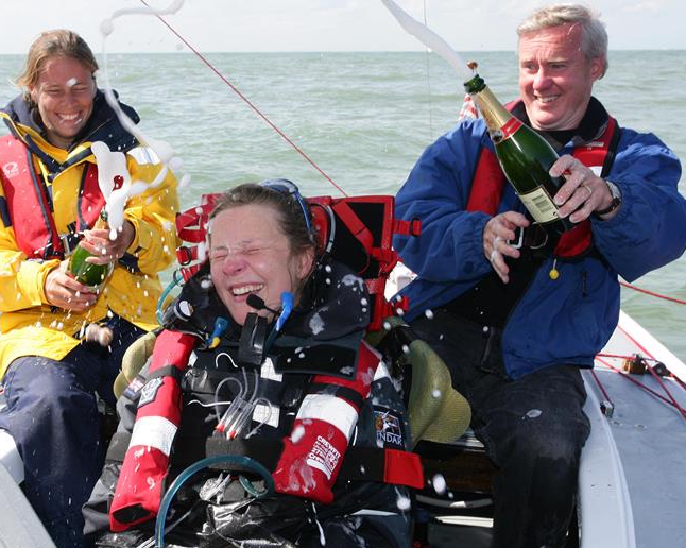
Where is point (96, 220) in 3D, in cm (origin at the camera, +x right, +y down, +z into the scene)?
(-78, -17, 276)

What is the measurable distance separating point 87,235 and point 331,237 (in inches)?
28.3

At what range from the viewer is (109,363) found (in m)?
2.67

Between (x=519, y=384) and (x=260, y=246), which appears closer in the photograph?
(x=260, y=246)

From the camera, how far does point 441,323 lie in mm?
2709

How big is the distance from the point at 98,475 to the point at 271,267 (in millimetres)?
834

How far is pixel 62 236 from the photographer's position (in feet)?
9.05

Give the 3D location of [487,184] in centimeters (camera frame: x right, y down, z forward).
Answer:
(43, -27, 264)

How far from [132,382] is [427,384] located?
708mm

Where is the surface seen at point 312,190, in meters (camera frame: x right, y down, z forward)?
(-0.29, -0.81, 8.51)

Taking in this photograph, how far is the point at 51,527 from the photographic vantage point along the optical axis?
2.30 meters

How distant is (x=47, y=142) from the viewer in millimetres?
2822

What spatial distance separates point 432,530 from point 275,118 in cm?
954

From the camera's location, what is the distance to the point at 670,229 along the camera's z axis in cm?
239

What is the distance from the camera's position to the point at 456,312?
2.69 m

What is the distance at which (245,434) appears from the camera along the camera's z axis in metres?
1.89

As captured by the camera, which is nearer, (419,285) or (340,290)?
(340,290)

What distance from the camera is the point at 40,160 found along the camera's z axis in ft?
9.19

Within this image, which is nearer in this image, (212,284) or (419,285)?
(212,284)

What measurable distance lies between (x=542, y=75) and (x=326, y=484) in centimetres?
143

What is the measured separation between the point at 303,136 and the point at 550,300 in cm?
869
